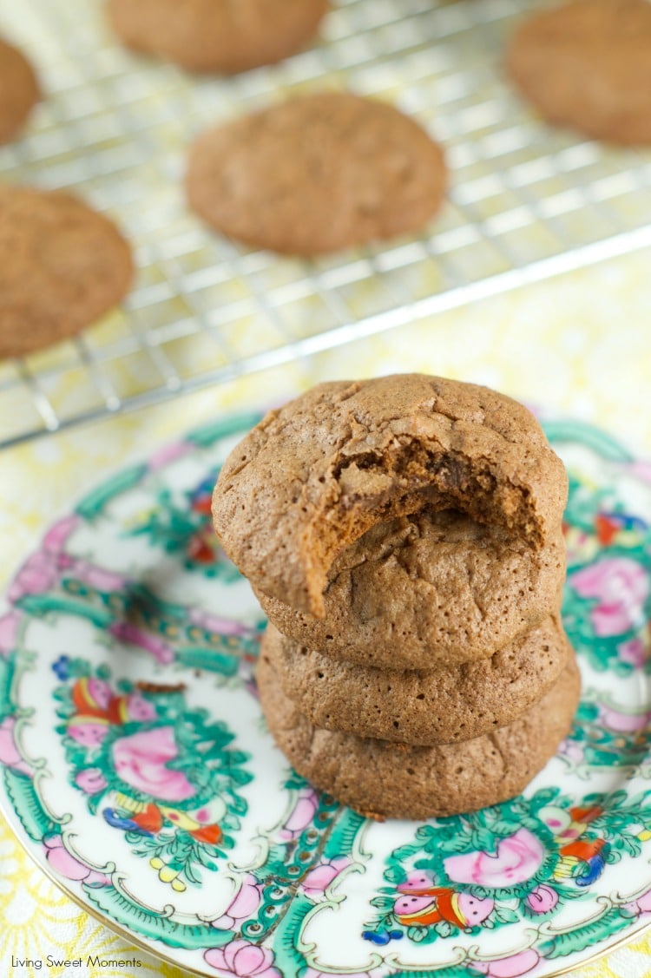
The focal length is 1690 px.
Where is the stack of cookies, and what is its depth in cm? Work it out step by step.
Position in the image: (405, 590)
Edges: (366, 383), (449, 813)
Size in pixels = sqrt((449 - 366)^2 + (813 - 383)^2) = 438 px
Actual size ≈ 8.5 cm
Distance from the camera = focal length * actual size / size in pixels = 1690 * 8.5 / 438 = 32.8 cm
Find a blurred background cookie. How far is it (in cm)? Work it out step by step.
Position in the image: (317, 175)
Edges: (186, 181), (444, 169)
Size in pixels = sqrt((444 - 186)^2 + (181 - 169)^2) = 258 px
Actual size ≈ 7.4 cm
Distance from the camera = focal length * actual size / size in pixels = 1690 * 7.4 / 258 = 48.5 cm
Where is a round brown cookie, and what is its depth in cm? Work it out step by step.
Position in the image: (380, 474)
Edges: (213, 511), (544, 438)
Size in pixels = sqrt((544 - 213)^2 + (511 - 438)^2) = 339 px
Actual size ≈ 6.4 cm
Distance from the camera = focal length * actual size / size in pixels = 1690 * 6.4 / 339 = 31.9 cm
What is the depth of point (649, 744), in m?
0.357
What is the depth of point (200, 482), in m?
0.413
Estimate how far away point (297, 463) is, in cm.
32.1
